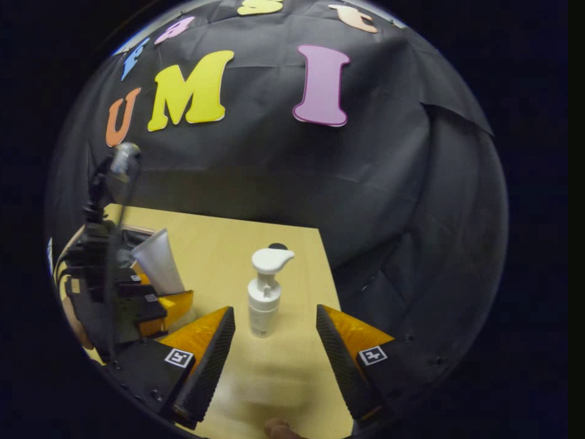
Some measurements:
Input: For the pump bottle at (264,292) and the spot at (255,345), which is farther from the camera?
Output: the spot at (255,345)
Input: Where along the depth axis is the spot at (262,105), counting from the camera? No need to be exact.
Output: 47 centimetres
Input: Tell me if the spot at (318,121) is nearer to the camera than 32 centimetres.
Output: nope
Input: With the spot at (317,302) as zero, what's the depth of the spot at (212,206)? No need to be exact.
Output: 25 centimetres
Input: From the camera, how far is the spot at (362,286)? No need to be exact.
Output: 87 centimetres
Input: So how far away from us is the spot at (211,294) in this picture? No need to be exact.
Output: 35 centimetres
